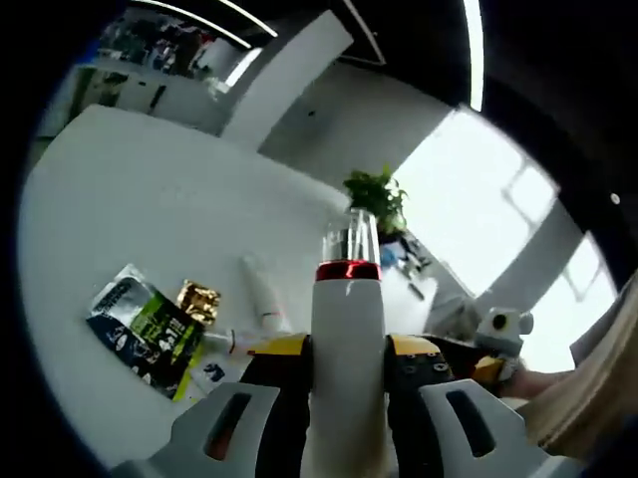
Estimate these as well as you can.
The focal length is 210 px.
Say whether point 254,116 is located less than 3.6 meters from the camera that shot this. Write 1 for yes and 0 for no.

1

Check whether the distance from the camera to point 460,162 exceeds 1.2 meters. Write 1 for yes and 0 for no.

1

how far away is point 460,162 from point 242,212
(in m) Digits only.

2.34

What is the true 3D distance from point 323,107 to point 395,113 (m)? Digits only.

1.09

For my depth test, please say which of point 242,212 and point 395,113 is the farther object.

point 395,113

